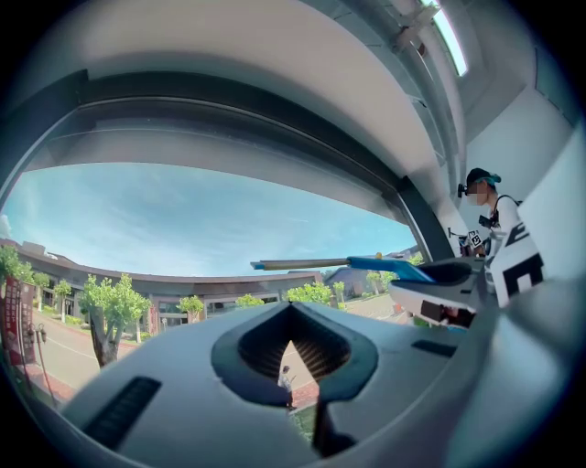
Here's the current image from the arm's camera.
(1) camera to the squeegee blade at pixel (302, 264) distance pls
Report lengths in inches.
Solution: I'd say 6 in.
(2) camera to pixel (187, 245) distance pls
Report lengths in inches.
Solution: I'd say 14 in.
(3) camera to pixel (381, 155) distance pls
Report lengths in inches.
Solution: I'd say 23 in.
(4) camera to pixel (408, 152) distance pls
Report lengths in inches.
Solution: I'd say 21 in.
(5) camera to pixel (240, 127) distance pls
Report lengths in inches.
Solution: I'd say 14 in.
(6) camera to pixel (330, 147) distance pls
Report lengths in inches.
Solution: I'd say 19 in.
